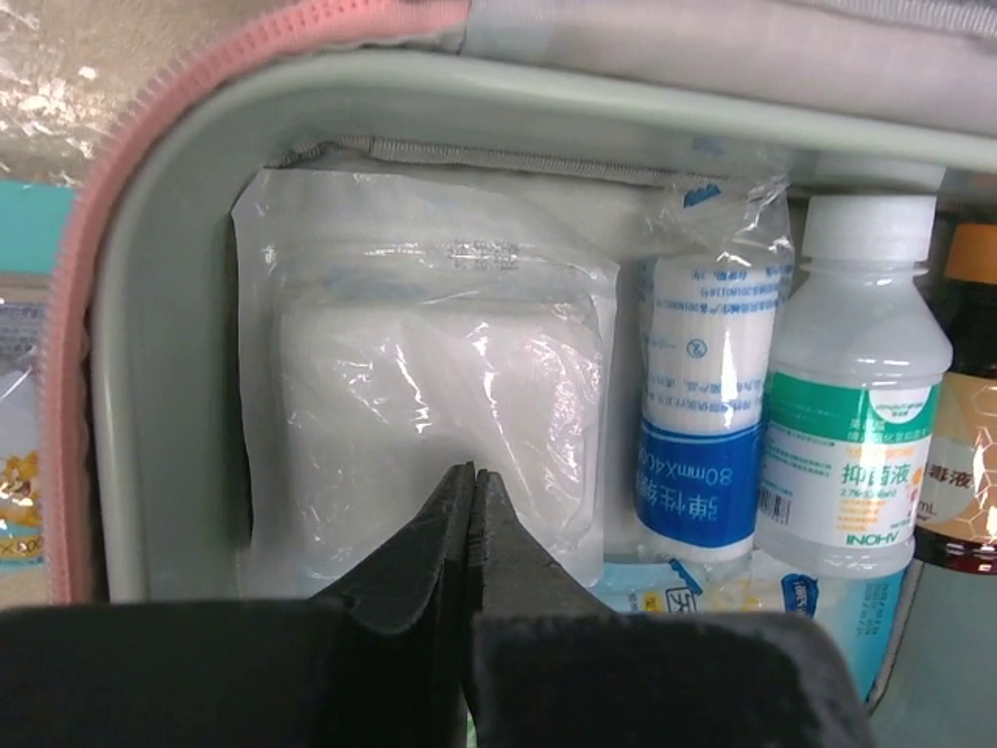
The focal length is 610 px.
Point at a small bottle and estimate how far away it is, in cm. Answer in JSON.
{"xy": [957, 507], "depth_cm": 17.2}
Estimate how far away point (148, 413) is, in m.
0.087
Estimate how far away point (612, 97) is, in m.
0.084
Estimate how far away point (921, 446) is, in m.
0.155
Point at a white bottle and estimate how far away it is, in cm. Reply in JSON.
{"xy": [860, 362], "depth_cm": 14.7}
